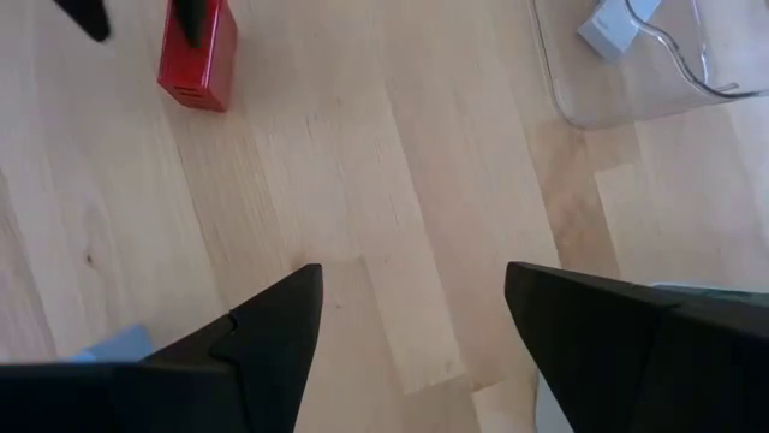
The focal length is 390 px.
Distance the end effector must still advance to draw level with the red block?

4.9 inches

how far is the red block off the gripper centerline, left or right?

4.3 inches to the left

